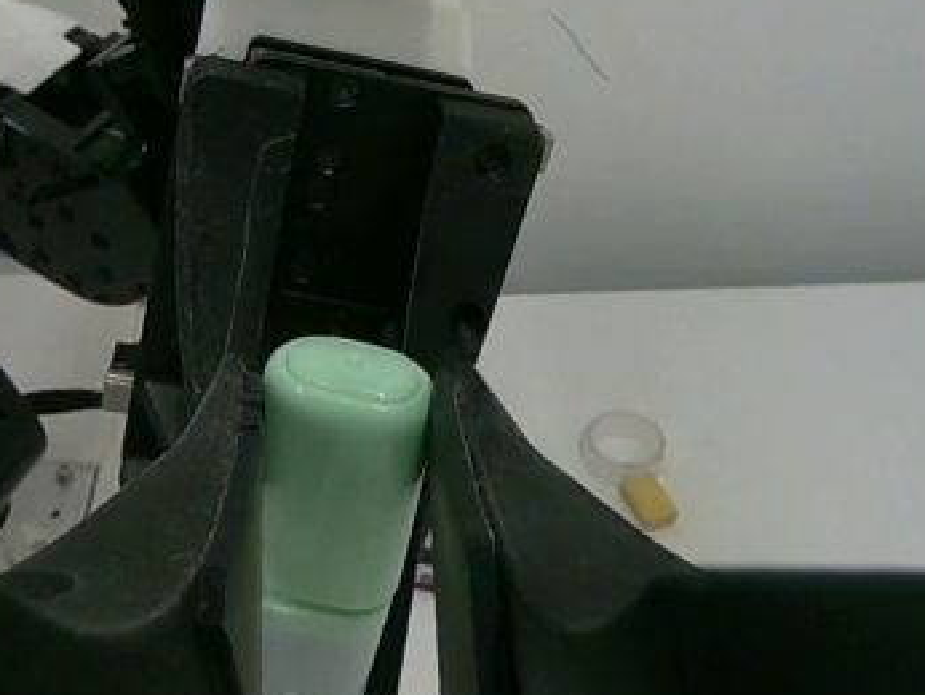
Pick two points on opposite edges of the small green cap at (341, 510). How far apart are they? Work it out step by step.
Actual size ≈ 3.5 cm
Edges: (337, 607), (349, 340)
Size in the image = sqrt((349 - 337)^2 + (607 - 340)^2) = 267 px
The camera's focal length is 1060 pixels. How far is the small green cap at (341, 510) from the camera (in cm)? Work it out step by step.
Depth = focal length * actual size / size in the image = 1060 * 3.5 / 267 = 13.9 cm
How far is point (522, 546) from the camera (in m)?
0.084
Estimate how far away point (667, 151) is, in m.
0.843
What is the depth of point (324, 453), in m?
0.128
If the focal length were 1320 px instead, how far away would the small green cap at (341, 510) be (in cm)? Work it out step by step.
Depth = focal length * actual size / size in the image = 1320 * 3.5 / 267 = 17.3 cm
